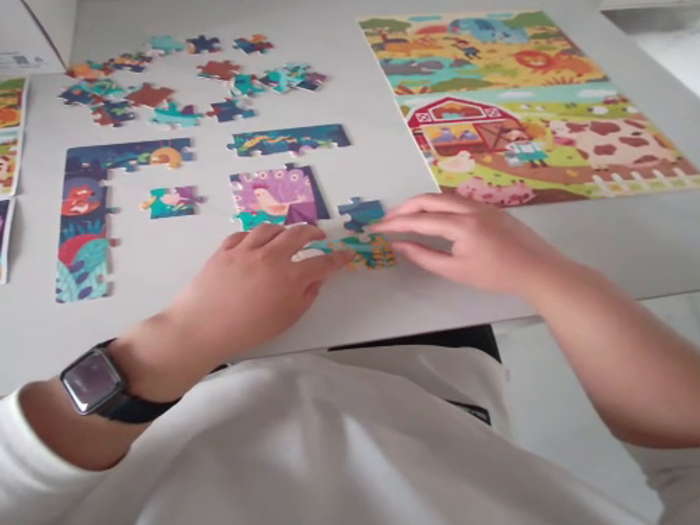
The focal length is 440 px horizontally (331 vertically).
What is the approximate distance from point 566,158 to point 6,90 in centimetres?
68.6

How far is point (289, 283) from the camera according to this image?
32.8 cm

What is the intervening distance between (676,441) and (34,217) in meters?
0.585

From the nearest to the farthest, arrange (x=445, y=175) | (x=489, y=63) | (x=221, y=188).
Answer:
(x=221, y=188) → (x=445, y=175) → (x=489, y=63)

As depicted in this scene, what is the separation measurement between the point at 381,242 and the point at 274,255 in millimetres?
141

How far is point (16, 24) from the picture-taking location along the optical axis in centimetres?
42.1

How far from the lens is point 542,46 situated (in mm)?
628

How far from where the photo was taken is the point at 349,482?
309 mm

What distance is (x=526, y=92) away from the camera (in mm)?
575

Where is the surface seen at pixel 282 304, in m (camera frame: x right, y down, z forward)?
(-0.050, 0.039, 0.328)

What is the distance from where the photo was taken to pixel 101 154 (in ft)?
1.453

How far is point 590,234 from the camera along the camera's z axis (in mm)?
479

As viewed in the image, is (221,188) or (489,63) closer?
(221,188)

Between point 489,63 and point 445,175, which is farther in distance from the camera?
point 489,63

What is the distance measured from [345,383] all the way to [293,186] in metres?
0.260

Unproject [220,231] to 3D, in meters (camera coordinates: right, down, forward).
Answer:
(-0.130, -0.042, 0.426)

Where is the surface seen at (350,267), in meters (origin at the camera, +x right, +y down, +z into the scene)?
(-0.001, 0.005, 0.429)

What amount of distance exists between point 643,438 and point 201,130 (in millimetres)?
544

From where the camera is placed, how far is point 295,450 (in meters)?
0.339

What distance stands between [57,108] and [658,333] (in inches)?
25.68

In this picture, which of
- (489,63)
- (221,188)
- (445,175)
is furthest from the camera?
(489,63)

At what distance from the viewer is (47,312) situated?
0.368 metres
